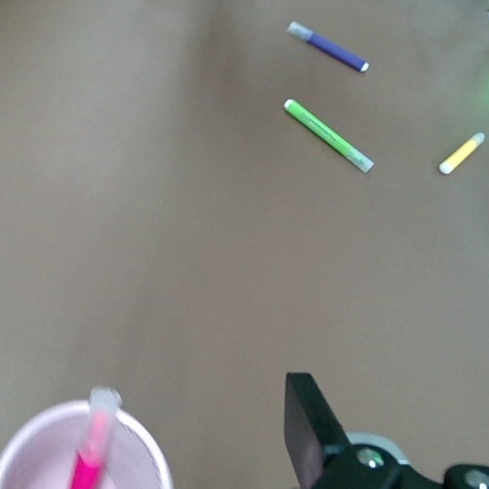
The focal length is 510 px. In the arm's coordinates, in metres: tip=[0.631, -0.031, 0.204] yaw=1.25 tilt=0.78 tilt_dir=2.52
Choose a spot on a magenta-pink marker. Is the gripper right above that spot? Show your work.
Magenta-pink marker: pixel (92, 456)
Where the gripper would land: (80, 458)
Offset right in the image ≈ 0.006 m
Offset up in the image ≈ 0.001 m
Image right, in the arm's axes = (cos(yaw), sin(yaw)) = (cos(1.25), sin(1.25)) = (0.315, 0.949)
Image up, in the arm's axes = (-sin(yaw), cos(yaw)) = (-0.949, 0.315)
Move = offset right × image right + offset up × image up = 0.006 × (0.315, 0.949) + 0.001 × (-0.949, 0.315) = (0.001, 0.006) m
New position = tip + move = (0.631, -0.031) + (0.001, 0.006) = (0.632, -0.025) m
Distance to move = √(0.001² + 0.006²) = 0.006 m
Lined up (within 0.02 m)? 0.006 < 0.02, so yes
